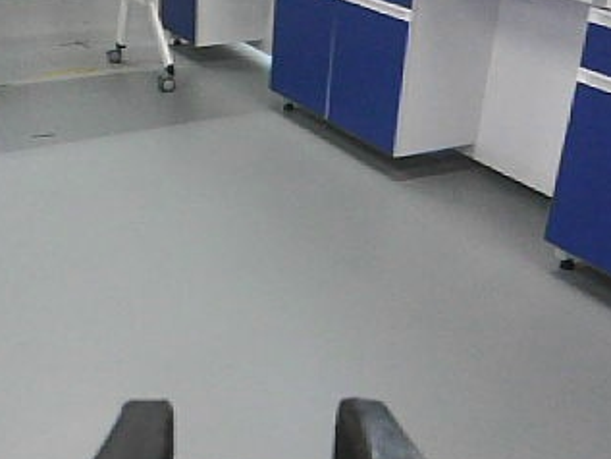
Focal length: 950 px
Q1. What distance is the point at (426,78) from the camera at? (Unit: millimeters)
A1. Approximately 2900 mm.

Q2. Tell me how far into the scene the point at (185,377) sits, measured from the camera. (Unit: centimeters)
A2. Approximately 193.7 cm.

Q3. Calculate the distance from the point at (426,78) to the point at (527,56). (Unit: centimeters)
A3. Approximately 29.2 cm.

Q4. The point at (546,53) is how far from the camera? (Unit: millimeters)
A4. Approximately 2739 mm.

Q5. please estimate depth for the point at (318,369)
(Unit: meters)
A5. Approximately 2.005 m.

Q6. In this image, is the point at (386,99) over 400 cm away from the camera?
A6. No.

